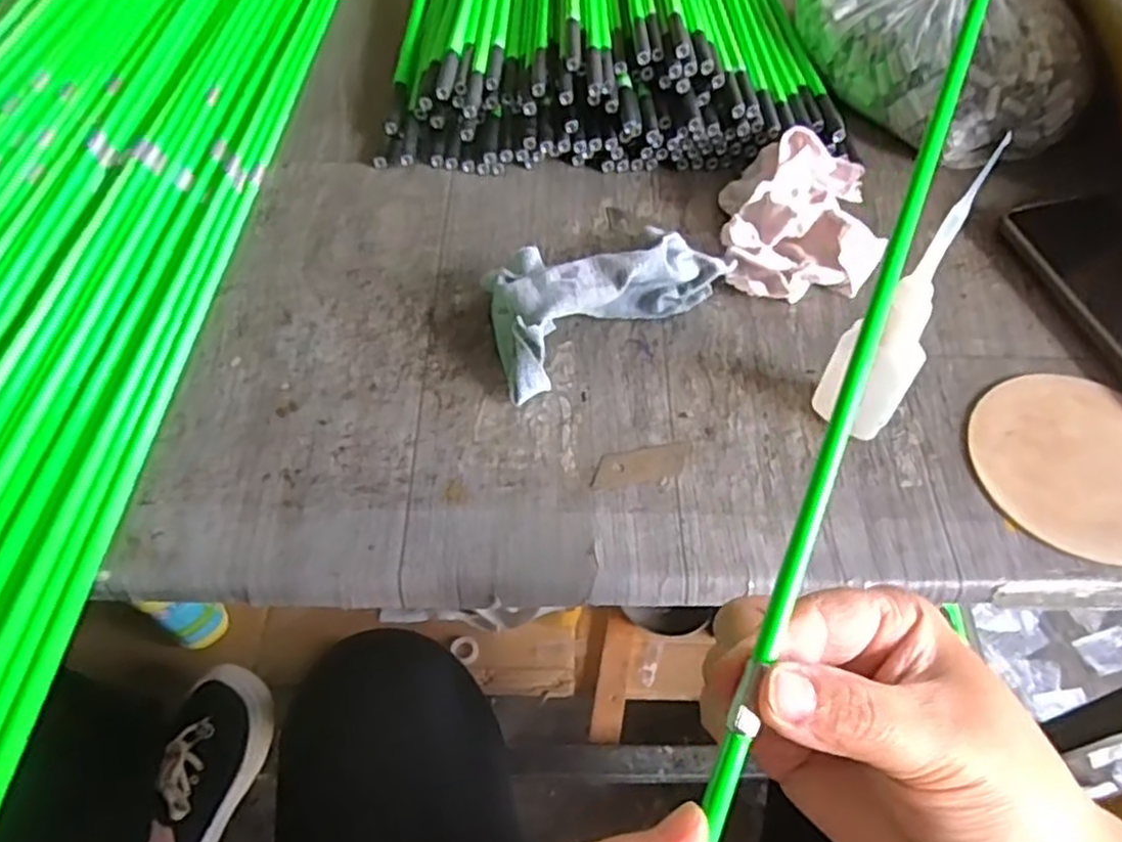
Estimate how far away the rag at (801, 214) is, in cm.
41.9
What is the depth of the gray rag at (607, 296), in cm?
37.9
